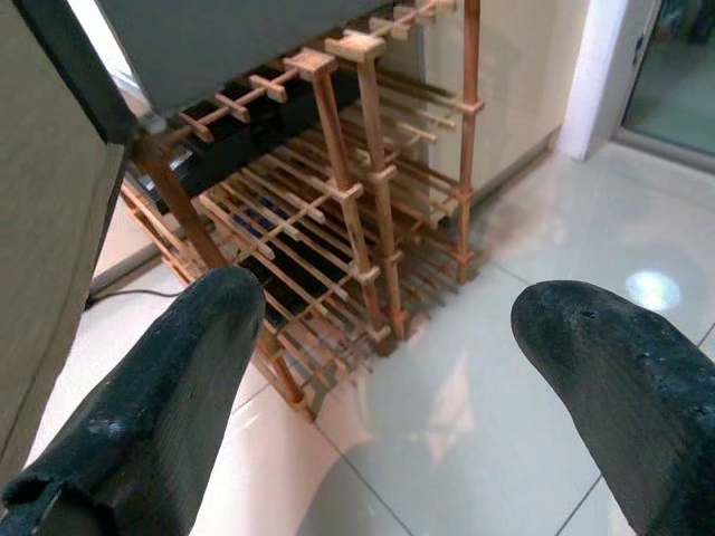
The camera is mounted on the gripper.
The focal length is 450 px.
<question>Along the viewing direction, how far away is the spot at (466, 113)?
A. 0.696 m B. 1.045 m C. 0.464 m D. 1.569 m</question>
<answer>A.</answer>
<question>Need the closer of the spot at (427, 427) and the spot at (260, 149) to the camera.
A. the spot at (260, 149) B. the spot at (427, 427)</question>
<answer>A.</answer>
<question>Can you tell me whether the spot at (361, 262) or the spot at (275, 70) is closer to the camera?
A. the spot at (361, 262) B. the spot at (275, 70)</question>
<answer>B.</answer>
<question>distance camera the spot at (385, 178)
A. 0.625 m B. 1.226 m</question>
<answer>A.</answer>
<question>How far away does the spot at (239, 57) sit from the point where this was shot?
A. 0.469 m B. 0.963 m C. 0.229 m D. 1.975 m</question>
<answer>A.</answer>
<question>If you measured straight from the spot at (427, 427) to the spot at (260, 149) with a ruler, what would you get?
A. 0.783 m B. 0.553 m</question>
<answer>B.</answer>
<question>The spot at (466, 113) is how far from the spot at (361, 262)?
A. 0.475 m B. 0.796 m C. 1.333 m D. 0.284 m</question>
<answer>D.</answer>
